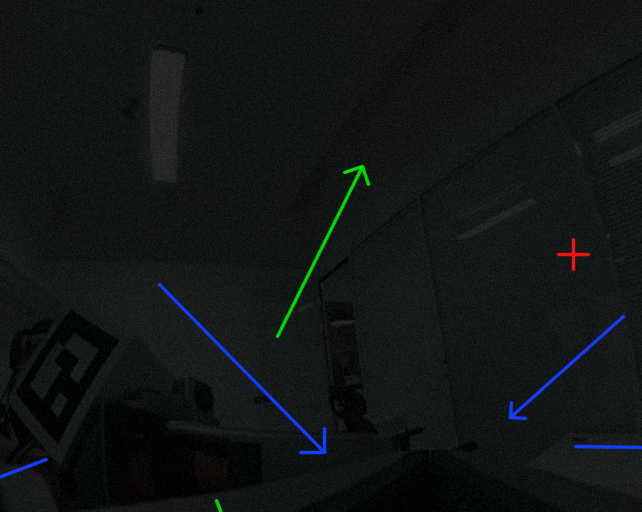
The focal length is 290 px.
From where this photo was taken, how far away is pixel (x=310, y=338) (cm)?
about 336 cm
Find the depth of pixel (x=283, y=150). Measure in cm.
about 322 cm
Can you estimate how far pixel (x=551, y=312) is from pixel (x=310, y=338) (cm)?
about 274 cm
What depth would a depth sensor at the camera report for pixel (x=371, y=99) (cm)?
about 259 cm
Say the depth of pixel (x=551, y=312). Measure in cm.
about 98 cm
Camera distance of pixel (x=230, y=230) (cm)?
about 362 cm
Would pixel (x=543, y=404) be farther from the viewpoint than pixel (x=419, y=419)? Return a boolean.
false
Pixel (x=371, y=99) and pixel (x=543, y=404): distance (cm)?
about 279 cm
